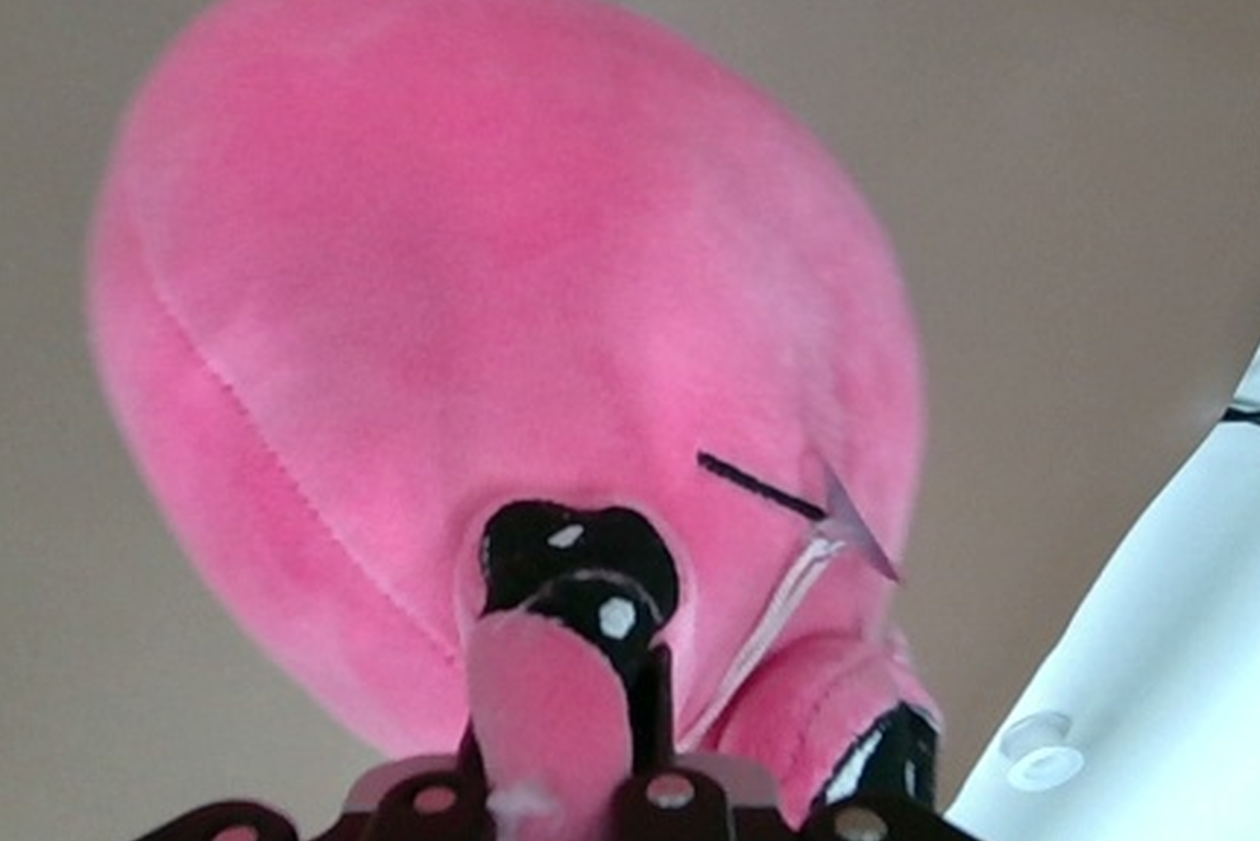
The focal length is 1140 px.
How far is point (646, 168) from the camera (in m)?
0.21
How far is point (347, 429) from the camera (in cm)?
18.0
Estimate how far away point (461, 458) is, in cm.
17.6
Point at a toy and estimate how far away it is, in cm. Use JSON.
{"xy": [508, 332], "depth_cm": 18.6}
